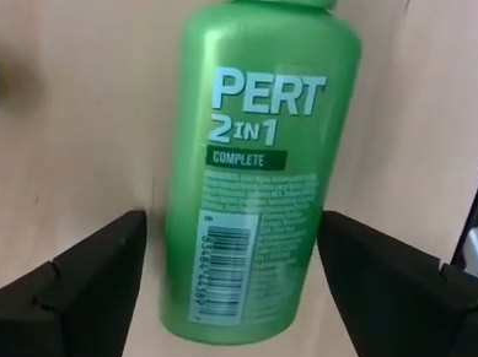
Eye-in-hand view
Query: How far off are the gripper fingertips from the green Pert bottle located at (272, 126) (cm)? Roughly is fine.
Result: 4 cm
